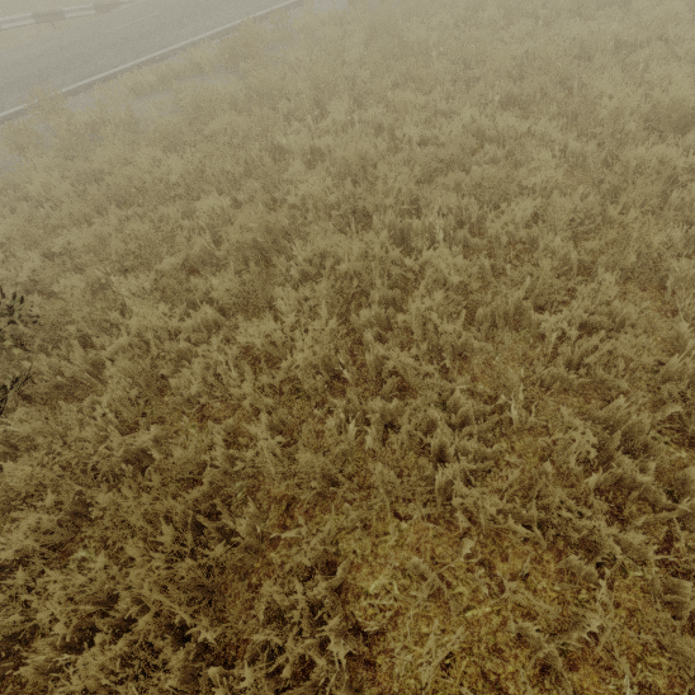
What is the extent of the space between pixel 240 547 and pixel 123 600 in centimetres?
82

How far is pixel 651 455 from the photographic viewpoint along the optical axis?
8.84 feet

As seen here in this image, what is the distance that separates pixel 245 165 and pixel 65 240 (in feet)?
8.87

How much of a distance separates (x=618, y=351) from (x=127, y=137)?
8324 millimetres

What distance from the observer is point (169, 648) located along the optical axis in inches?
104

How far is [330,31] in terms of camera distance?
323 inches

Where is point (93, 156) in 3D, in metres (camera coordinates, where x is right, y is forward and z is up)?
(-4.34, 7.12, 3.28)

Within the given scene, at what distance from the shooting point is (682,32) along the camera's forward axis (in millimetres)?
5713

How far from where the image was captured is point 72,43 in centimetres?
1229

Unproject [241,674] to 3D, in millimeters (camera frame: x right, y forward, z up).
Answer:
(-622, 2490, -1944)

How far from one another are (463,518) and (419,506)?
0.43 metres

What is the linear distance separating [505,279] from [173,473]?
11.5 ft

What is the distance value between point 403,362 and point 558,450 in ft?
4.27

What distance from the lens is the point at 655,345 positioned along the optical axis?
10.7ft

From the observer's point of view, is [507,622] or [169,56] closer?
[507,622]

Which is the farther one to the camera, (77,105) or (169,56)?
(169,56)

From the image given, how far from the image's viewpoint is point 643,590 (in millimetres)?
2441

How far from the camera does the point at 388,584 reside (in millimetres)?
2778

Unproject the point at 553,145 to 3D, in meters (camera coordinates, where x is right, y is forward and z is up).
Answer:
(2.64, 5.00, 2.58)

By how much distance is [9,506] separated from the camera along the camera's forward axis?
3.49 m

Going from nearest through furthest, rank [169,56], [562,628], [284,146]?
[562,628] < [284,146] < [169,56]

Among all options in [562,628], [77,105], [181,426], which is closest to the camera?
[562,628]

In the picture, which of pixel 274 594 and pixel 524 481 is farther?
pixel 524 481
